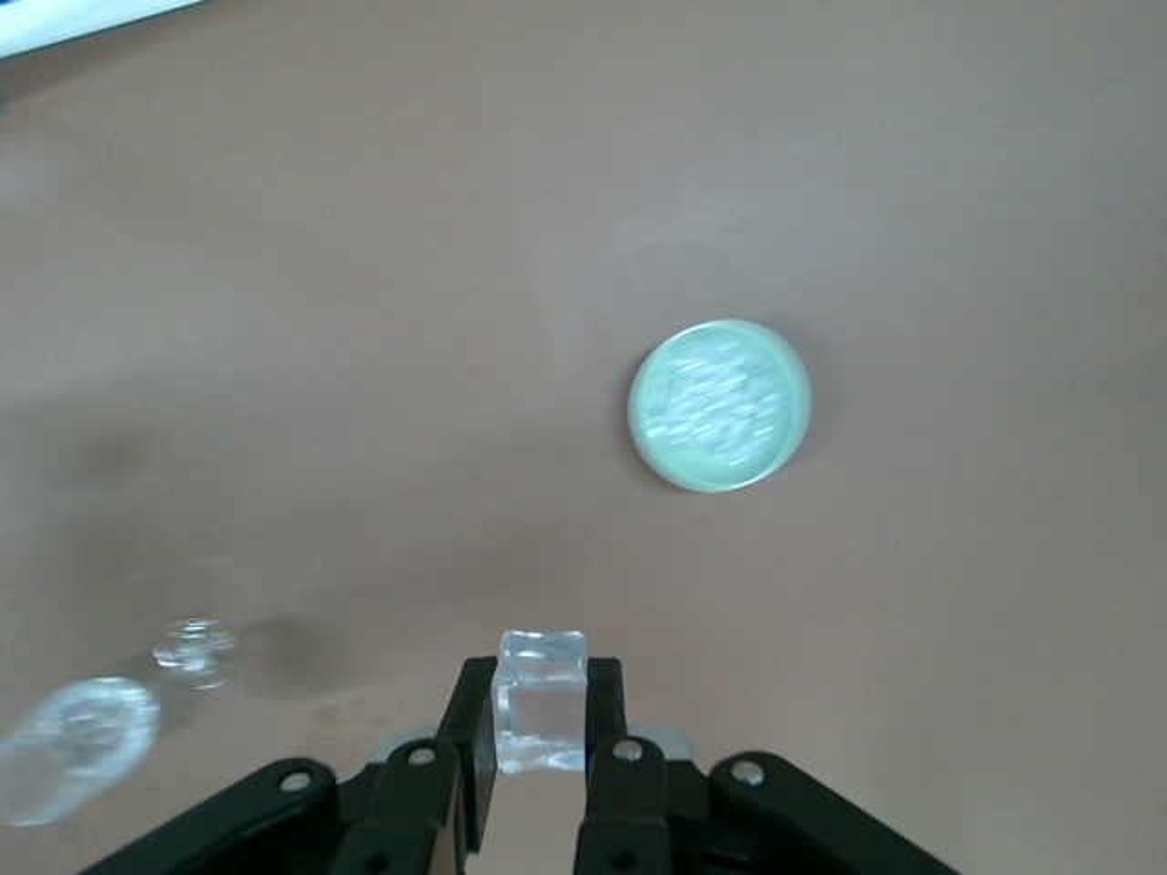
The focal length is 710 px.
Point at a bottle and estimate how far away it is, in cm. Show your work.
Location: (86, 737)
Edges: (41, 704), (100, 792)
Span in the image = √((100 − 41)² + (792 − 704)²) = 106 px
True span ≈ 7.8 cm
Distance = focal length × true span ÷ span in the image = 710 × 7.8 ÷ 106 = 52.2 cm
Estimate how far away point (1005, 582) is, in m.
0.624
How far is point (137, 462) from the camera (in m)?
0.634
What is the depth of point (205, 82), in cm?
58.7
